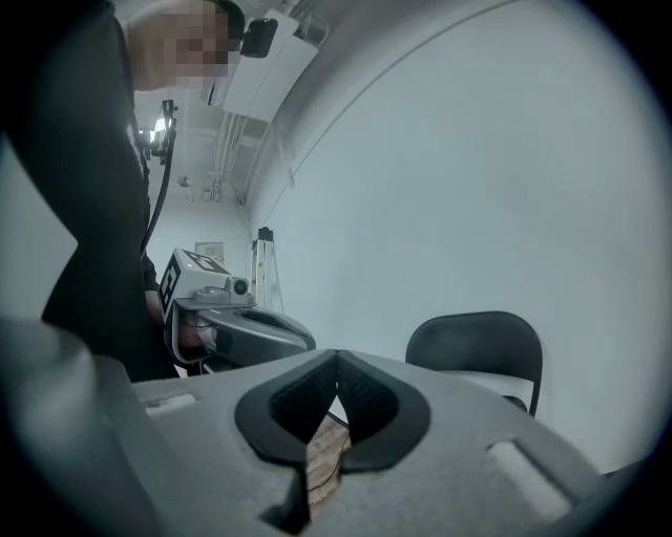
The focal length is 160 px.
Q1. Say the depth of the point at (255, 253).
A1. 1.67 metres

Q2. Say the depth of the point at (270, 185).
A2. 1.71 metres

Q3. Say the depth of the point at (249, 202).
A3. 2.61 metres

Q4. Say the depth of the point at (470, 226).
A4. 0.41 metres

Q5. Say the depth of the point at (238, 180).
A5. 2.42 metres

